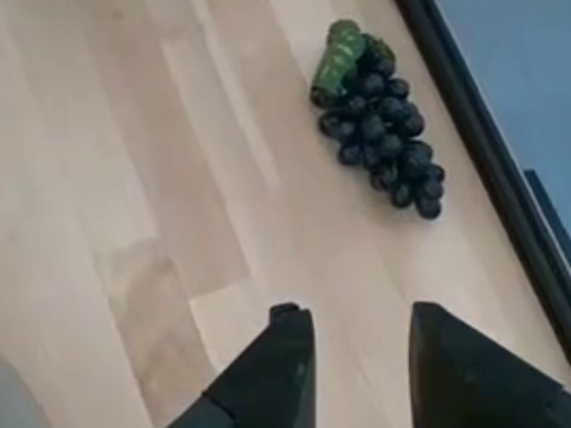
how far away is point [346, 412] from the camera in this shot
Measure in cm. 44.4 cm, roughly.
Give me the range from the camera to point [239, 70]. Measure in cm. Close to 50.9 cm.
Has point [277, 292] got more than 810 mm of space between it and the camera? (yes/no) no
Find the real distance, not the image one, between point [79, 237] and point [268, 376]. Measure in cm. 38.7 cm
